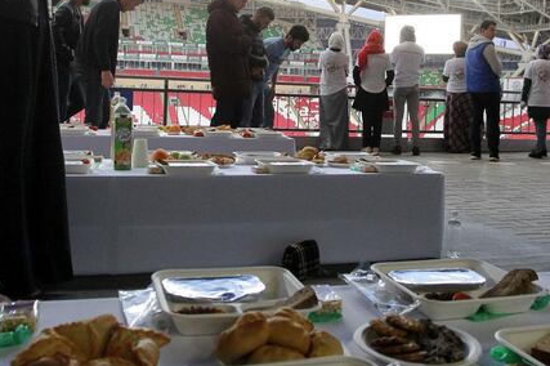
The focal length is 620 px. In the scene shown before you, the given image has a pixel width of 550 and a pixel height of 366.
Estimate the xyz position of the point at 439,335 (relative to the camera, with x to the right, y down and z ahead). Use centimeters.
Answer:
(23, 21, 88)

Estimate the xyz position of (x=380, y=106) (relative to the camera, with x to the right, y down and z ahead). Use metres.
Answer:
(1.29, -0.94, 7.48)

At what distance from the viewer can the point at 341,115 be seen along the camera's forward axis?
7841mm

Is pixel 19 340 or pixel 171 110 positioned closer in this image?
pixel 19 340

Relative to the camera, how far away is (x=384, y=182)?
2930 mm

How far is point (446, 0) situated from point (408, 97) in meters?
25.0

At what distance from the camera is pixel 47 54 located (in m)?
2.02

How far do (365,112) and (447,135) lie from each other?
211 cm

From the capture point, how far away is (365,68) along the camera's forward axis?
291 inches

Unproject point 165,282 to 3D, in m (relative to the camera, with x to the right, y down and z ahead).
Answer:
(-0.19, 0.17, 1.11)

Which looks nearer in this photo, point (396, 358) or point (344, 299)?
point (396, 358)

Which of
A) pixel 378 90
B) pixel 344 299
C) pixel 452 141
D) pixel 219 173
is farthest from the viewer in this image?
pixel 452 141

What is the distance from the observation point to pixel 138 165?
2.68m

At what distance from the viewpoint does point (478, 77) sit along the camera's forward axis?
719 centimetres

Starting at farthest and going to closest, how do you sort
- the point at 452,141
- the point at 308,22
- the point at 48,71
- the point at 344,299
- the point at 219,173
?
the point at 308,22 → the point at 452,141 → the point at 219,173 → the point at 48,71 → the point at 344,299

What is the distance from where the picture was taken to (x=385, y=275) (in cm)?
116

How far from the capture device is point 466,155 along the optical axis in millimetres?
8694

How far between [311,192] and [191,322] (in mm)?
1945

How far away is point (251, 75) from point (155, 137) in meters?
1.43

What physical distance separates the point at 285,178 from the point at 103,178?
785 mm

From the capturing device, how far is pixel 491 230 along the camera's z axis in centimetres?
401

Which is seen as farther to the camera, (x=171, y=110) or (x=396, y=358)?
(x=171, y=110)

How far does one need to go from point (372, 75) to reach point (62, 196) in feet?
18.9
